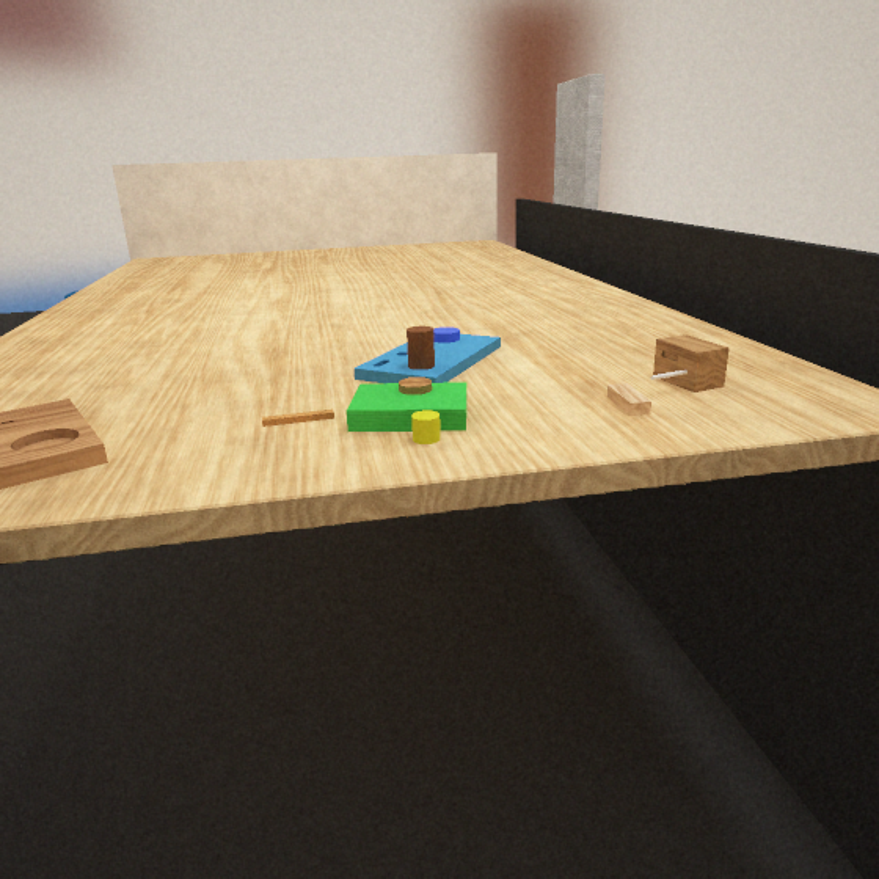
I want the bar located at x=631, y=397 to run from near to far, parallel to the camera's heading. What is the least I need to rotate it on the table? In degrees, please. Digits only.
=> 7
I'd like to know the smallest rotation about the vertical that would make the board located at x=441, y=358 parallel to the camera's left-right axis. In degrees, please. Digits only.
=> 64
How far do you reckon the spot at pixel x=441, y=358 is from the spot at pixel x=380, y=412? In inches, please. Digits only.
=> 8
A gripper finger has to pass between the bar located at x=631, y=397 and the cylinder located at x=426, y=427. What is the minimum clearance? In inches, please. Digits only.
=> 7
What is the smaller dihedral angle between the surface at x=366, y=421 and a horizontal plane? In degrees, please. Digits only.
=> 90
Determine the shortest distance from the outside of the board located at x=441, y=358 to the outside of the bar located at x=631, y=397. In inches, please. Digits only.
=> 7
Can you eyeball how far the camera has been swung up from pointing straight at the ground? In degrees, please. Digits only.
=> 68
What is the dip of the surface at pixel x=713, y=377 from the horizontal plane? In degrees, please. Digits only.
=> 90
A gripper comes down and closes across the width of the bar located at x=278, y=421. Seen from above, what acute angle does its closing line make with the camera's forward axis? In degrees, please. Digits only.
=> 15
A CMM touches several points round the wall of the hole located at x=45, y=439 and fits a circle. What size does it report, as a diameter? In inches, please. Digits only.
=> 2
